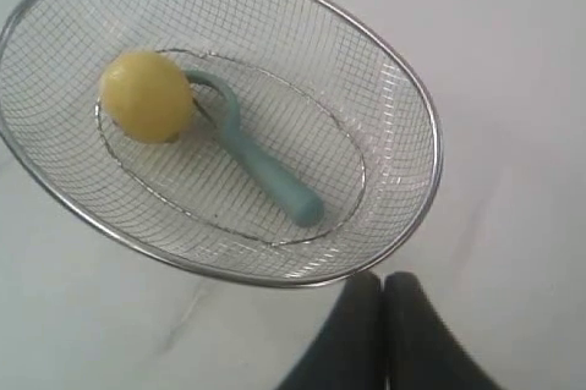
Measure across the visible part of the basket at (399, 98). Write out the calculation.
Actual size ≈ 31.0 cm
Opposite edges: (11, 14), (422, 220)
Size in the image = √((422 − 11)² + (220 − 14)²) = 460 px
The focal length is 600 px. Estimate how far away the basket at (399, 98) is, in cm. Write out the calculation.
Depth = focal length × actual size ÷ size in the image = 600 × 31.0 ÷ 460 = 40.4 cm
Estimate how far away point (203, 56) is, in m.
0.483
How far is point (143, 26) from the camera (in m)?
0.477
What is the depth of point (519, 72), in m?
0.516
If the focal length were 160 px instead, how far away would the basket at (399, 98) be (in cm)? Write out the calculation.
Depth = focal length × actual size ÷ size in the image = 160 × 31.0 ÷ 460 = 10.8 cm
